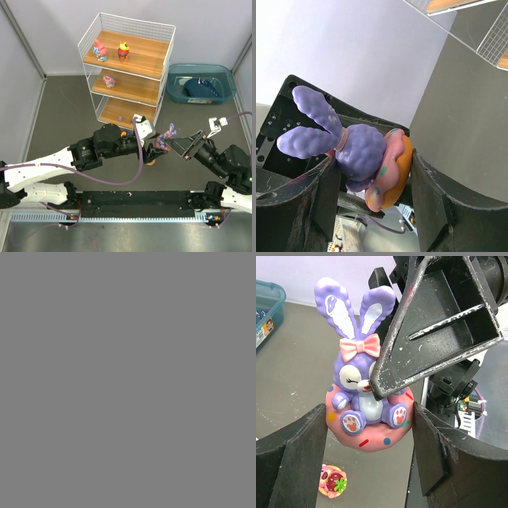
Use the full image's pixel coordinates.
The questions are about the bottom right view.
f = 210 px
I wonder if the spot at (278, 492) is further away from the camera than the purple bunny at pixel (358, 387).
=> No
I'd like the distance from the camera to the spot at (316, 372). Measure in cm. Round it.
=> 54 cm
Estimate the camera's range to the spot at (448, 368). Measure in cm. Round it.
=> 40 cm
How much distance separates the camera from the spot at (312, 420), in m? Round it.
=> 0.11 m
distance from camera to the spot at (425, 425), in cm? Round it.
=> 11 cm
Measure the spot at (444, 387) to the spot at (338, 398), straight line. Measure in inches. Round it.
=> 13 in
